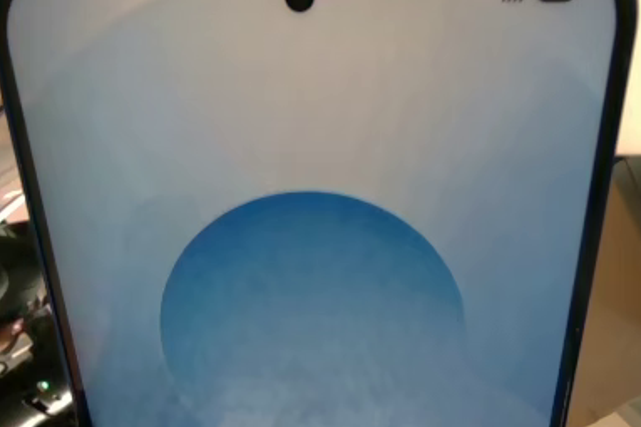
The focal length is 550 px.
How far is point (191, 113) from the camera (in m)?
0.070
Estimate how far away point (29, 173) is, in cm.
7.4
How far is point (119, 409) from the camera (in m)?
0.087
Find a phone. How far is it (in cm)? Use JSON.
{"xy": [315, 148], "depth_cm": 7.1}
